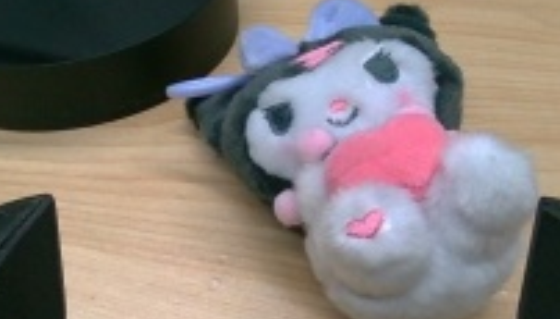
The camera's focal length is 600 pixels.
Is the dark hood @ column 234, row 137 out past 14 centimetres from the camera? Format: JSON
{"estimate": true}

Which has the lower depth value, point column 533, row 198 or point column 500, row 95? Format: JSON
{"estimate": "point column 533, row 198"}

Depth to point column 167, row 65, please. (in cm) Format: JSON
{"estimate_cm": 24}

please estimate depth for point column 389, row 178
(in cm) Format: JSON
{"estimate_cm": 14}

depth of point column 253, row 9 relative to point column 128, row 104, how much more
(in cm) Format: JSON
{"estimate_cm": 7}

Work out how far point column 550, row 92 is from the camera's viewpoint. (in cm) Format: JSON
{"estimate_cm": 24}

